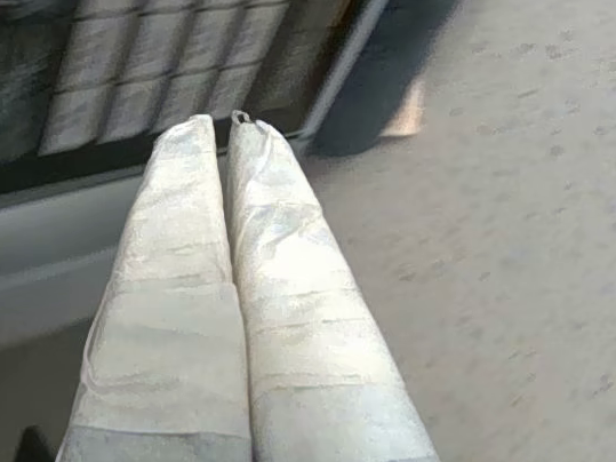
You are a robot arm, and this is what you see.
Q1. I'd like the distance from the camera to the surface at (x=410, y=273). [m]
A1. 0.329m

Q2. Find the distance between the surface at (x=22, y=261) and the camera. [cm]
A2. 18.7cm

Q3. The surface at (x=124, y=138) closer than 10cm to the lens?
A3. No

